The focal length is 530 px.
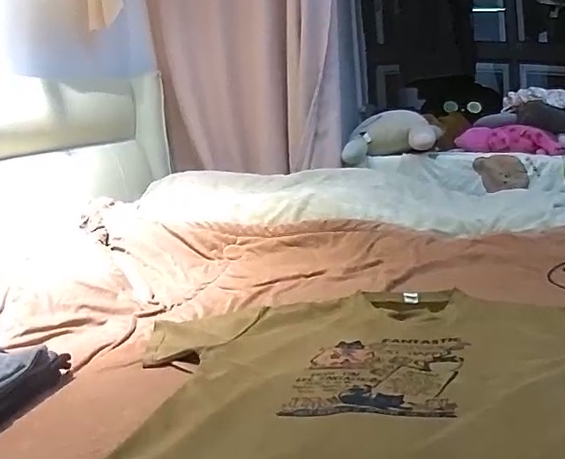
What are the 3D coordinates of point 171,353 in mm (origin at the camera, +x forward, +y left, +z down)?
(505, 107, 114)

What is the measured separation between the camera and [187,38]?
1.486m

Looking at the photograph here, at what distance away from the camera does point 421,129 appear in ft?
4.415

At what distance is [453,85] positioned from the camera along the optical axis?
1.509 metres

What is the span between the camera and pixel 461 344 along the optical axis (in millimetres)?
441

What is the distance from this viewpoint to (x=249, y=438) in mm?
337

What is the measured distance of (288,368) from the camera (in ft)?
1.442

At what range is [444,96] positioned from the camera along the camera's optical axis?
1525 millimetres

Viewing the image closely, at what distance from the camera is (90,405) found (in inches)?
16.92

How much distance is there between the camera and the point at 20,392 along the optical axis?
17.56 inches
